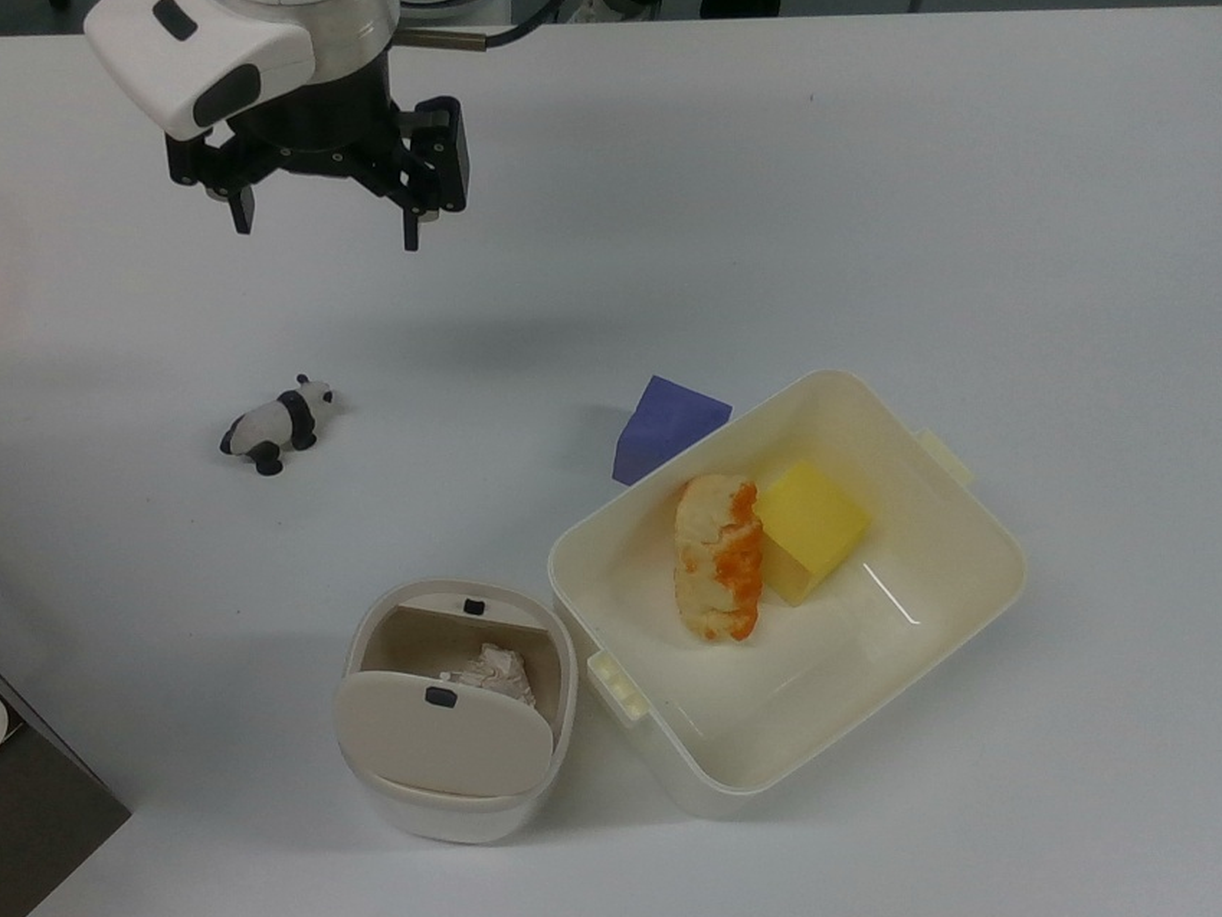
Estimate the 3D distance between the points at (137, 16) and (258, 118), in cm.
7.8
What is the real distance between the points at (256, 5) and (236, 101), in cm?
4.2
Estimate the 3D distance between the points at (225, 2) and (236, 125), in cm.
12.0
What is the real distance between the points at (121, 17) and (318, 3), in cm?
8.3
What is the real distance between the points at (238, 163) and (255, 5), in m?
0.156
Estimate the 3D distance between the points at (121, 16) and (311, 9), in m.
0.080
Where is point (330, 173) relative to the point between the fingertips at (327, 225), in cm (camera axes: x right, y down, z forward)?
1.1, -1.3, -6.4
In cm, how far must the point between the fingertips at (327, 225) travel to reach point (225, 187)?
6.7
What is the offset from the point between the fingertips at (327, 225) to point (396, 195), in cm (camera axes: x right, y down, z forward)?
4.4, -0.4, -5.3
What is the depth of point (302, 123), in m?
0.577
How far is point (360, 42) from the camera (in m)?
0.535
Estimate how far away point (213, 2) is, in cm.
50.9
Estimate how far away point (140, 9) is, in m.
0.516
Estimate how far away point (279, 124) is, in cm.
58.0
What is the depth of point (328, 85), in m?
0.559
